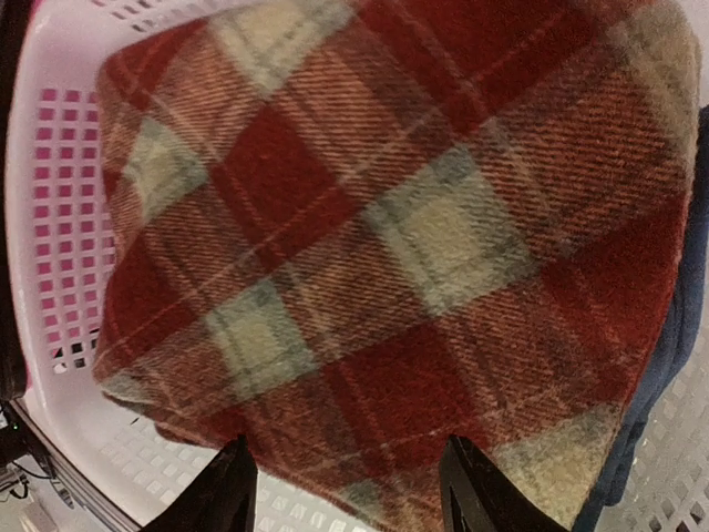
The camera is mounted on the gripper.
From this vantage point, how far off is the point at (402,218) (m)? 0.117
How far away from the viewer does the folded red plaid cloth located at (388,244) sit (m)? 0.123
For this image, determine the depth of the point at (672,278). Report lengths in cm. 7.7
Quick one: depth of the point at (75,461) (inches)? 6.6
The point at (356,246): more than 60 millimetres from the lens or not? Yes.
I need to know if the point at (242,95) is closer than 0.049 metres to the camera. No.
